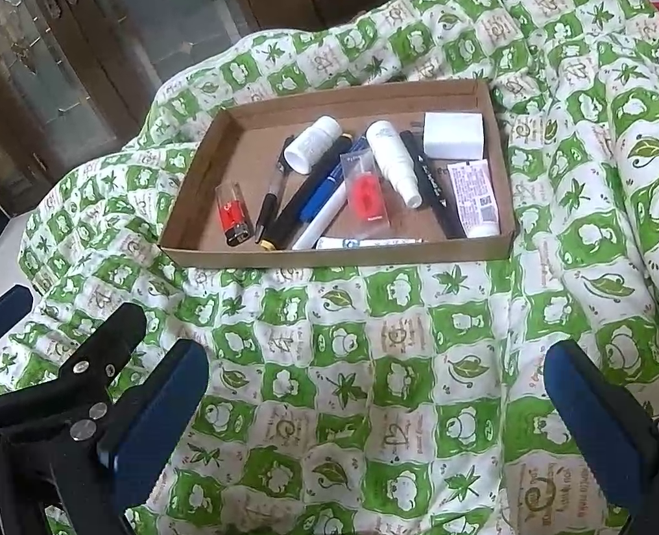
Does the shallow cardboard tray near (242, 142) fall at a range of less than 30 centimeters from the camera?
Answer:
nope
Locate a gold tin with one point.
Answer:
no gold tin visible
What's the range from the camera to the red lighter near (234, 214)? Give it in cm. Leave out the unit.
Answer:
37.5
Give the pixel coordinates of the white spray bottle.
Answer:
(395, 162)
